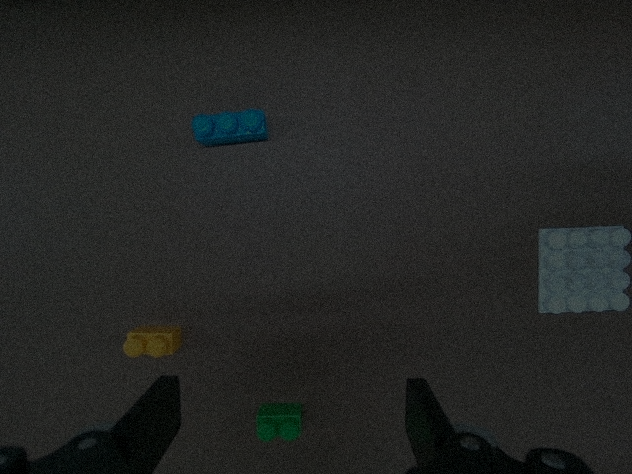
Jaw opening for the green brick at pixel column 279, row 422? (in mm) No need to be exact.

Approximately 65 mm.

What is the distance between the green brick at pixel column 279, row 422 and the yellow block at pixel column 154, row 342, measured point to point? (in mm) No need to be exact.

Approximately 205 mm.

